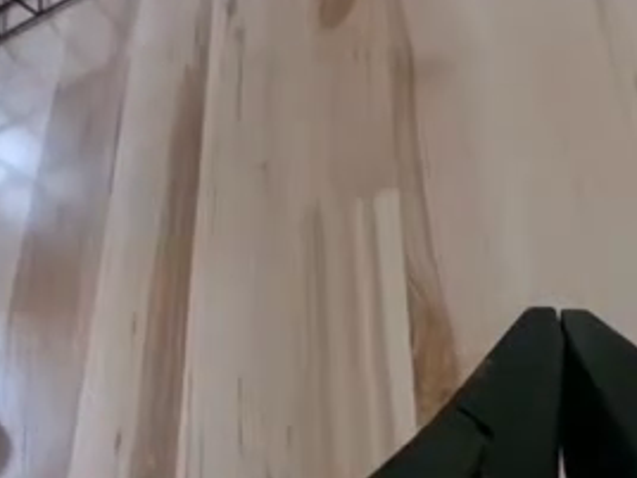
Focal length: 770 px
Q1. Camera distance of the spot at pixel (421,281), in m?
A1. 0.269 m.

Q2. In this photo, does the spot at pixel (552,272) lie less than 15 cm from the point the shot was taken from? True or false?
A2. False.

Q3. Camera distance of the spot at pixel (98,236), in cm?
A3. 35.7 cm.

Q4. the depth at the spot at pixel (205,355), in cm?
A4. 30.0 cm.

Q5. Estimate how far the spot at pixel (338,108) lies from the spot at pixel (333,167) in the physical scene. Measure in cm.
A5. 3.0 cm.

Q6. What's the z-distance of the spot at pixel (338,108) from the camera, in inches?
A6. 12.8 in.

